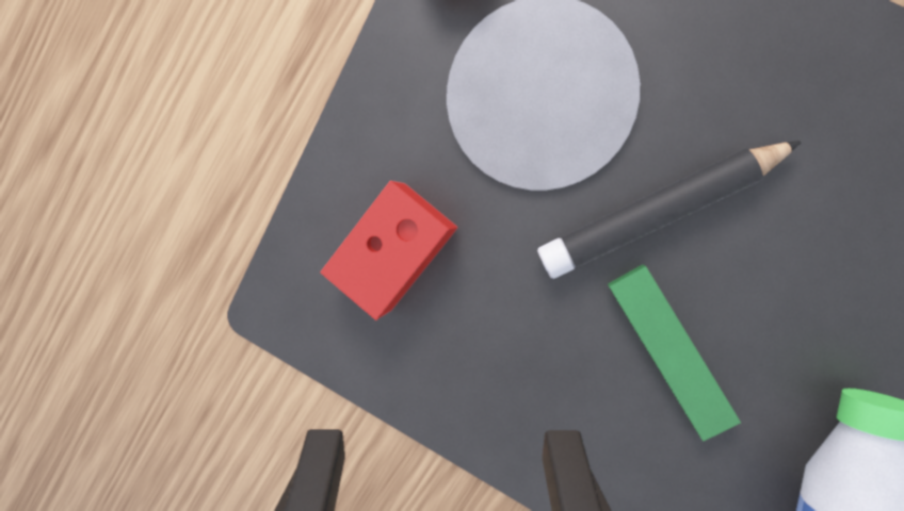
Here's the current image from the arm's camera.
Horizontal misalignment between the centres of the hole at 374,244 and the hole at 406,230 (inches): 0.7
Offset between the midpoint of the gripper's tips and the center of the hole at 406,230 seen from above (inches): 2.4
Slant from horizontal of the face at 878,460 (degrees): 26
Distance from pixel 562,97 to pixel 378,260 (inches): 5.0
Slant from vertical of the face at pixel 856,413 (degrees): 30
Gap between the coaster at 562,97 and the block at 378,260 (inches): 1.3
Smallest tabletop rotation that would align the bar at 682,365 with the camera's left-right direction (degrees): 59
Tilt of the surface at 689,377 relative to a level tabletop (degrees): 0
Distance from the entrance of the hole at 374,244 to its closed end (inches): 0.3
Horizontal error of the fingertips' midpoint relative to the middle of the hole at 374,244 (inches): 2.9
